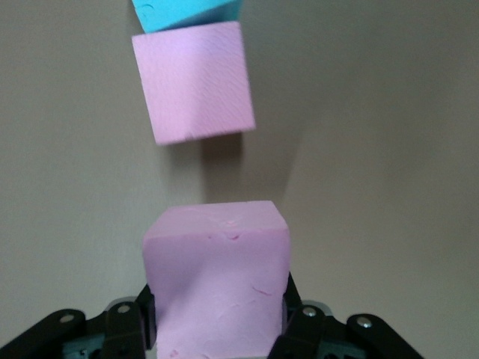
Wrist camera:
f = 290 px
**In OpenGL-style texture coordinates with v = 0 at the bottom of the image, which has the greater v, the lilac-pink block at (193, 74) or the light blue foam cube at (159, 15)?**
The light blue foam cube

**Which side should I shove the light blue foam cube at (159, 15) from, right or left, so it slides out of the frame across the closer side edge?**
Right

